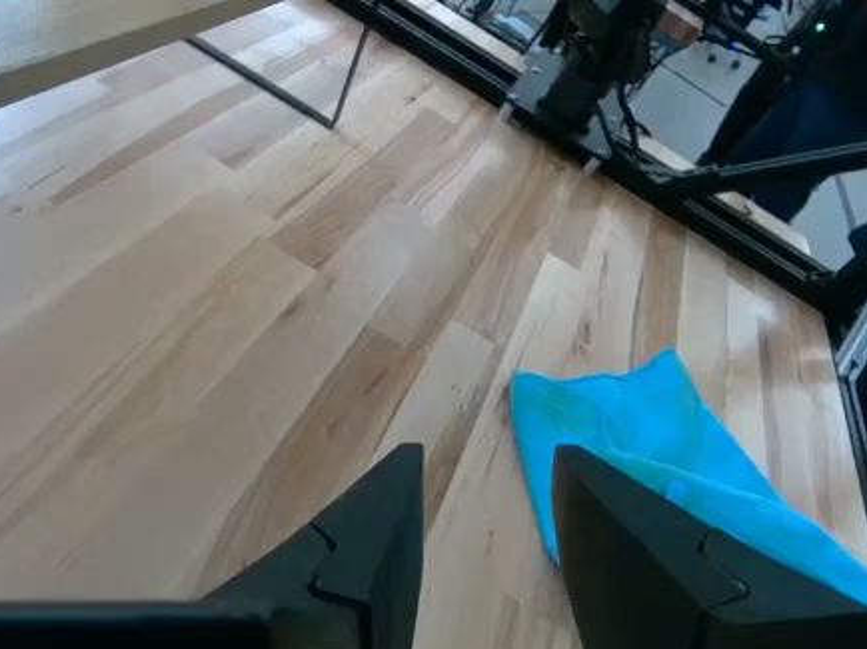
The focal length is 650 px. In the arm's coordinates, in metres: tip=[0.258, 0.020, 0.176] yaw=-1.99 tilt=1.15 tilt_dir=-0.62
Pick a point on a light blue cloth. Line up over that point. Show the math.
Light blue cloth: pixel (638, 418)
Going straight down, the gripper lands: below the picture
Gap right in the picture ≈ 0.216 m
Gap up in the picture ≈ 0.219 m
Picture right, in the arm's axes = (cos(yaw), sin(yaw)) = (cos(-1.99), sin(-1.99)) = (-0.407, -0.913)
Picture up, in the arm's axes = (-sin(yaw), cos(yaw)) = (0.913, -0.407)
Move = gap right × picture right + gap up × picture up = 0.216 × (-0.407, -0.913) + 0.219 × (0.913, -0.407) = (0.112, -0.286) m
New position = tip + move = (0.258, 0.020) + (0.112, -0.286) = (0.370, -0.266) m
Distance to move = √(0.112² + (-0.286)²) = 0.307 m
Lined up before moving (within 0.02 m)? 0.307 ≥ 0.02, so no
